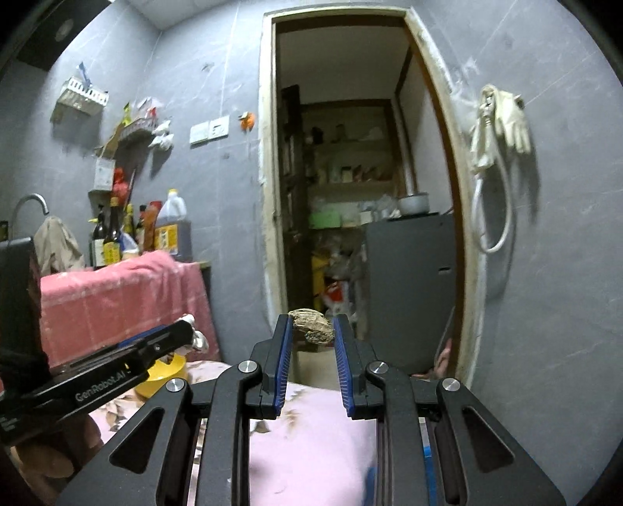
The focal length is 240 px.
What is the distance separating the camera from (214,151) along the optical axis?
0.770 meters

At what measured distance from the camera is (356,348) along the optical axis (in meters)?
0.091

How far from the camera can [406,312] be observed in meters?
1.077

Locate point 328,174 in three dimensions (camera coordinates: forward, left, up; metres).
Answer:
(1.974, -0.171, 0.729)

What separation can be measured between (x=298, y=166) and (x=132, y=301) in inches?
54.84

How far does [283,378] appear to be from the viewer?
0.080 metres

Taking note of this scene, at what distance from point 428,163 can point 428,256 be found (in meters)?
0.716

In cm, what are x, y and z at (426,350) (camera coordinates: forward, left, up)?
(107.9, -61.1, -47.4)

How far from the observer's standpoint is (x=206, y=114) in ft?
2.504

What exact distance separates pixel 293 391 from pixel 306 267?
1.221 meters

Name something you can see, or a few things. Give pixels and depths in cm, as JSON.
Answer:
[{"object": "grey cabinet", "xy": [413, 288], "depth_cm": 106.9}, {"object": "crumpled brown scrap", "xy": [312, 326], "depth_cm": 12.4}, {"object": "table", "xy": [312, 436], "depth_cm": 26.5}, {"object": "open doorway", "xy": [351, 195], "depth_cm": 201.1}, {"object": "hose", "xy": [508, 211], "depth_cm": 54.9}]

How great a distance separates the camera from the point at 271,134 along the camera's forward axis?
0.763 m

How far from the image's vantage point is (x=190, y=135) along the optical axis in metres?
0.773

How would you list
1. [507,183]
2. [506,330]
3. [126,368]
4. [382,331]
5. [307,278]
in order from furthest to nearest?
1. [307,278]
2. [382,331]
3. [506,330]
4. [507,183]
5. [126,368]

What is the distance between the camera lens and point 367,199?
6.566 feet

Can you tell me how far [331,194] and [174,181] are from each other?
1439mm

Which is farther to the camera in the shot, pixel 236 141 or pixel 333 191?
pixel 333 191

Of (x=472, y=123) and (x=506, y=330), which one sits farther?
(x=506, y=330)
